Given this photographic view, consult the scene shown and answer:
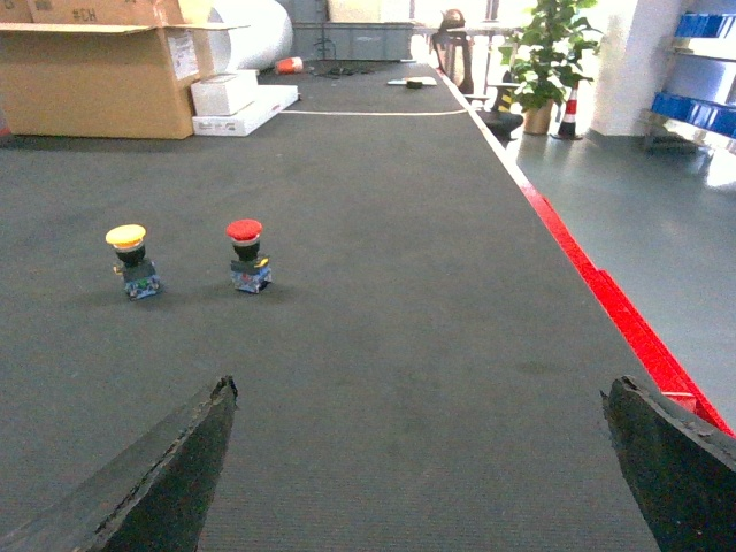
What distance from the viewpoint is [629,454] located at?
0.09m

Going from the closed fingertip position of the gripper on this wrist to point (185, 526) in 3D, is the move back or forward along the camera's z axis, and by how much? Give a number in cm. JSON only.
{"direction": "back", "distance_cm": 2.0}

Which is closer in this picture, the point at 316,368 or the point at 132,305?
the point at 316,368

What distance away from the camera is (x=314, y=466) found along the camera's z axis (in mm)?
340

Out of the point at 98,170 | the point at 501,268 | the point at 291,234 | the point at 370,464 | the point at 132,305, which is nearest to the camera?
the point at 370,464

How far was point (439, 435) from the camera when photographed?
1.199ft

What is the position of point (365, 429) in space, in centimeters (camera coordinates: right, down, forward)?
(-0.9, 11.5, 36.9)

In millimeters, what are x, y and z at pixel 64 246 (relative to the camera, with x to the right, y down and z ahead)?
(-435, -55, 645)

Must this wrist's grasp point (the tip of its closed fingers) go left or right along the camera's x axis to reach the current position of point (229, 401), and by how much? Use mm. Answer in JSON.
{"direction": "left", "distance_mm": 40}

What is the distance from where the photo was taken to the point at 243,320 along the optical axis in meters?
0.49

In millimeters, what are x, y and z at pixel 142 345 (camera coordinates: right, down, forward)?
(-231, 59, 455)

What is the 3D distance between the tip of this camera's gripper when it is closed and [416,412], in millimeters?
297

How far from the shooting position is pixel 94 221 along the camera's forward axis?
721mm

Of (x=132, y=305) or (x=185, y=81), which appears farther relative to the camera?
(x=185, y=81)

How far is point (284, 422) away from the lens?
37.4cm

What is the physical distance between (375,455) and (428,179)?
663 millimetres

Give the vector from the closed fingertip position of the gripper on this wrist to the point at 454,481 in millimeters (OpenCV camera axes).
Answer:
(48, 118, 230)

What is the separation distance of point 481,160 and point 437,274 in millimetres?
522

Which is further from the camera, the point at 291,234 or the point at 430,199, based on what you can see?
the point at 430,199

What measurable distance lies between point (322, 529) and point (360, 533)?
0.03 metres

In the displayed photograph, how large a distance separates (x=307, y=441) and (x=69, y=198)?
2.345 ft

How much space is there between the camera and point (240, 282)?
1.752ft

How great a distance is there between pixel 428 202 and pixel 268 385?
0.50 meters

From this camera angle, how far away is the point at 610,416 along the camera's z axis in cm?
10.0

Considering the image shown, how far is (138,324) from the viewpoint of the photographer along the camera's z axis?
483 millimetres

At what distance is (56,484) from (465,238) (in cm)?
54.8

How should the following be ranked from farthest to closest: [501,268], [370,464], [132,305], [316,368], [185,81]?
[185,81] → [501,268] → [132,305] → [316,368] → [370,464]
